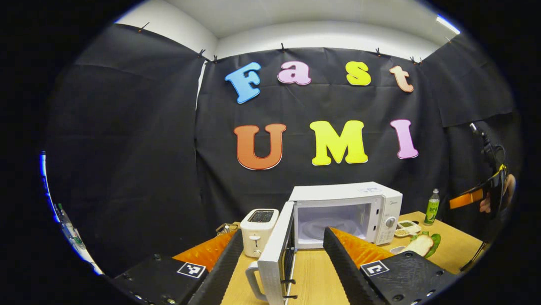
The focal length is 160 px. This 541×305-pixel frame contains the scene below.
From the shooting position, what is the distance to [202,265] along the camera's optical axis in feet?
0.24

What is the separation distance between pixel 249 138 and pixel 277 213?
524 millimetres

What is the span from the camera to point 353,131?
842 millimetres

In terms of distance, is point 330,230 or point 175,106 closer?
point 330,230

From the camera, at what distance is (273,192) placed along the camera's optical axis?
0.87m

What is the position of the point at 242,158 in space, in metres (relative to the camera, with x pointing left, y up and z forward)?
(0.160, -0.035, 0.917)

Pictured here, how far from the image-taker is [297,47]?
0.95 meters

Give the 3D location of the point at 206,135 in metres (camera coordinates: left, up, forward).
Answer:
(0.403, 0.124, 0.946)

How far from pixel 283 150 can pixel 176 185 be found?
2.127ft

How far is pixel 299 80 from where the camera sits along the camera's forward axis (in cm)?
94.1

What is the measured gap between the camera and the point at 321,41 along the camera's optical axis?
958mm

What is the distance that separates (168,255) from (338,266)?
3.230ft

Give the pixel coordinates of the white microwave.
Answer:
[343, 206]

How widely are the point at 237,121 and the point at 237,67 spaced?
0.49 meters

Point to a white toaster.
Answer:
[258,228]

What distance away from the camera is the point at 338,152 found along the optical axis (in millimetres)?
845

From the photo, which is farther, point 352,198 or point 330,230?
point 352,198

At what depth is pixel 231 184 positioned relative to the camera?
0.91 meters

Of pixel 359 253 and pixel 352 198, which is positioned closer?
pixel 359 253
